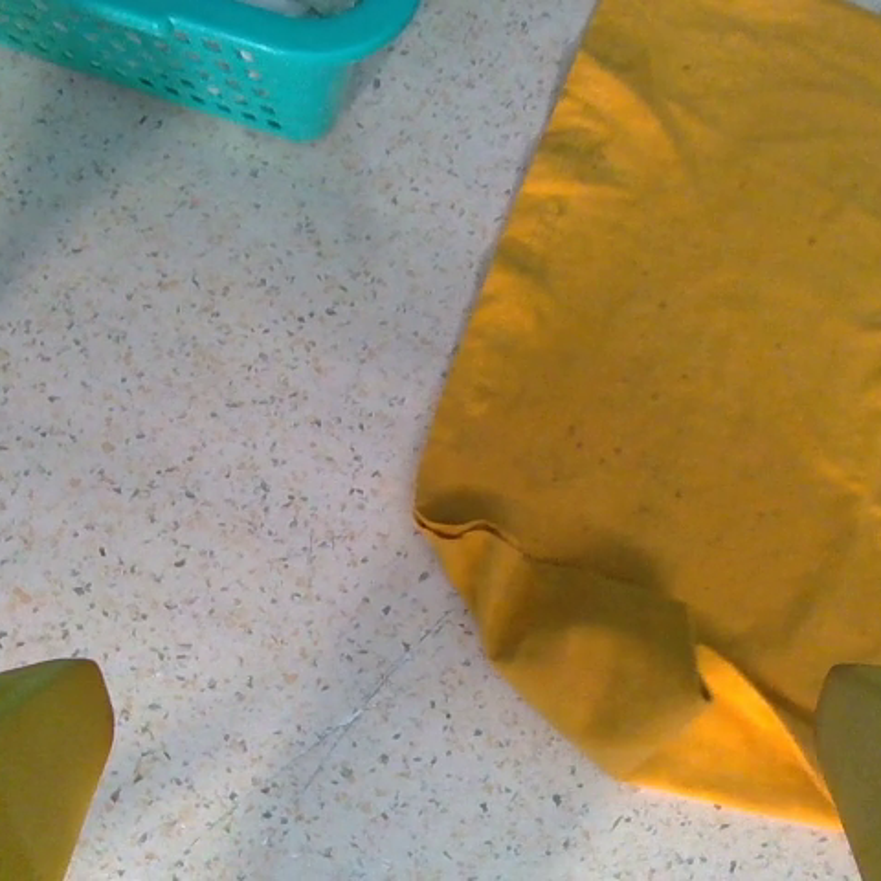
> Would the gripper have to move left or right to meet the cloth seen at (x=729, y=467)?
Right
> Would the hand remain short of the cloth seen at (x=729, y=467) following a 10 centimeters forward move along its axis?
Yes
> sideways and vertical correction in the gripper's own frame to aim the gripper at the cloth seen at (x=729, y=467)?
Right: 11.2 centimeters / down: 7.3 centimeters
